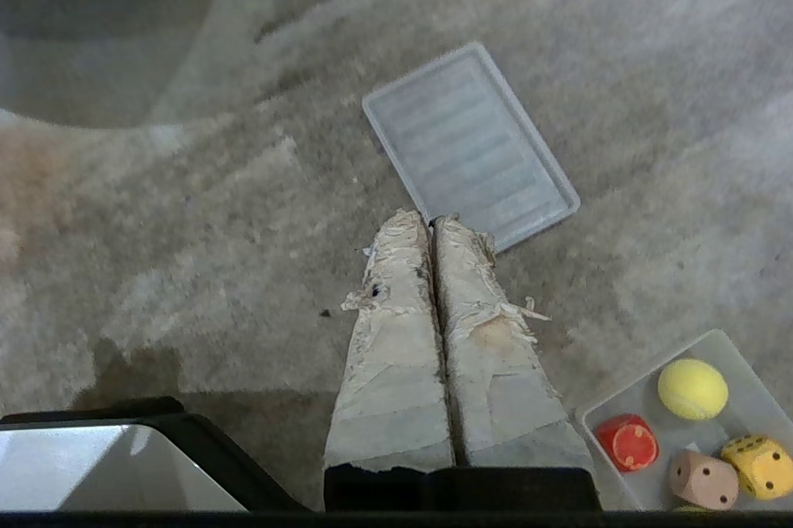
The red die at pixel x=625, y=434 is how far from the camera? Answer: 528 millimetres
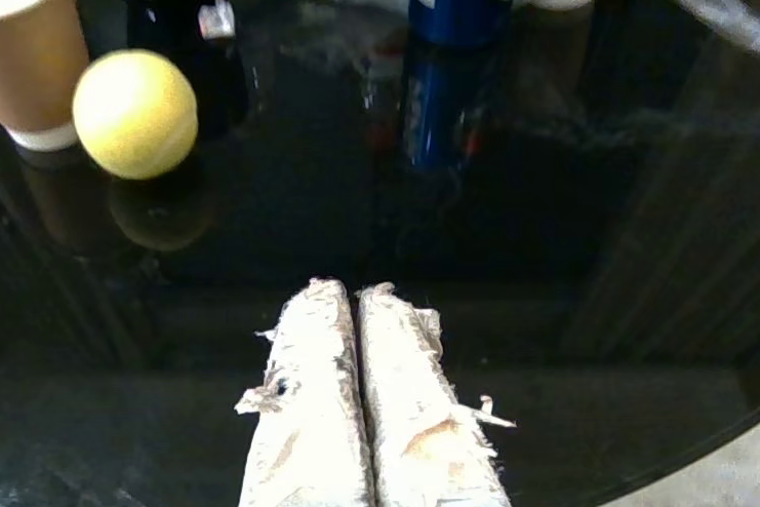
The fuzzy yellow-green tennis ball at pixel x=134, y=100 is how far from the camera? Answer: 338 millimetres
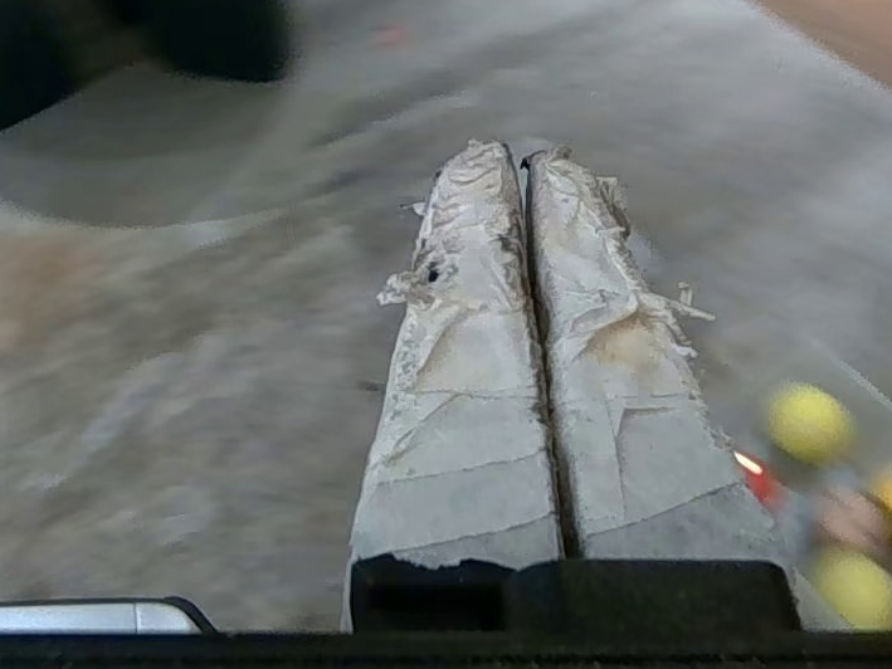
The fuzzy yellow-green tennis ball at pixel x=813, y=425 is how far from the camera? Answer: 719 millimetres
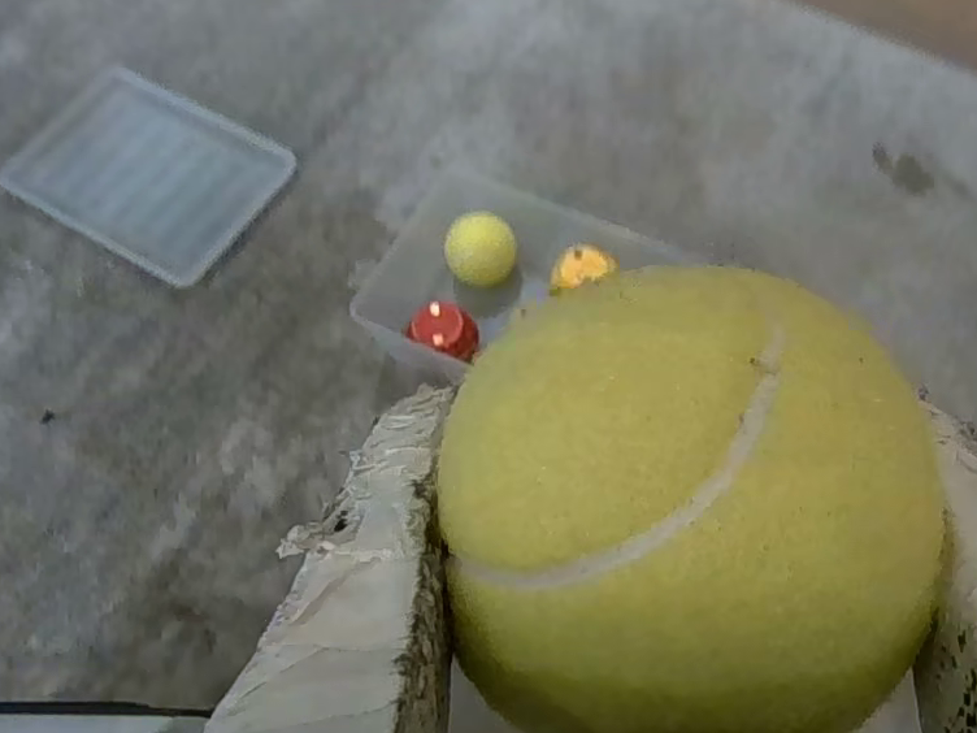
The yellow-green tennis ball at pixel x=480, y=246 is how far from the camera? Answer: 759 millimetres
